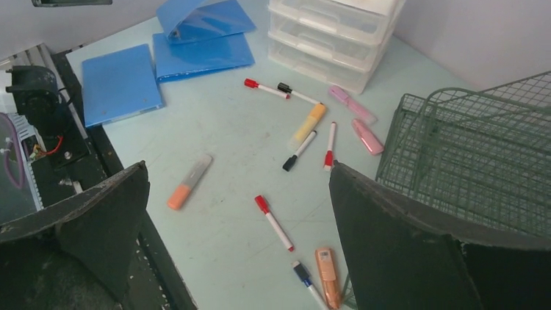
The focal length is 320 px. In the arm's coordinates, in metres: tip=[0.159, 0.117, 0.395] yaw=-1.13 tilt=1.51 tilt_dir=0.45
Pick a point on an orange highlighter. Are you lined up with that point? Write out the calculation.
Orange highlighter: pixel (184, 189)
Spot straight below the gripper: (254, 297)
Error right in the picture ≈ -0.120 m
Error up in the picture ≈ 0.170 m
Picture right, in the arm's axes = (cos(yaw), sin(yaw)) = (cos(-1.13), sin(-1.13)) = (0.427, -0.904)
Picture up, in the arm's axes = (-sin(yaw), cos(yaw)) = (0.904, 0.427)
Move = error right × picture right + error up × picture up = -0.120 × (0.427, -0.904) + 0.170 × (0.904, 0.427) = (0.102, 0.181) m
Goal = tip + move = (0.159, 0.117) + (0.102, 0.181) = (0.261, 0.298) m
Length of the move = √(0.102² + 0.181²) = 0.208 m
Lined up (within 0.02 m)? 0.208 ≥ 0.02, so no
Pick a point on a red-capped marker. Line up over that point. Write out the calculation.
Red-capped marker: pixel (259, 200)
Spot straight below the gripper: (254, 297)
Error right in the picture ≈ 0.012 m
Error up in the picture ≈ 0.148 m
Picture right, in the arm's axes = (cos(yaw), sin(yaw)) = (cos(-1.13), sin(-1.13)) = (0.427, -0.904)
Picture up, in the arm's axes = (-sin(yaw), cos(yaw)) = (0.904, 0.427)
Move = error right × picture right + error up × picture up = 0.012 × (0.427, -0.904) + 0.148 × (0.904, 0.427) = (0.139, 0.052) m
Goal = tip + move = (0.159, 0.117) + (0.139, 0.052) = (0.298, 0.169) m
Length of the move = √(0.139² + 0.052²) = 0.148 m
Already lined up (within 0.02 m)? 0.148 ≥ 0.02, so no
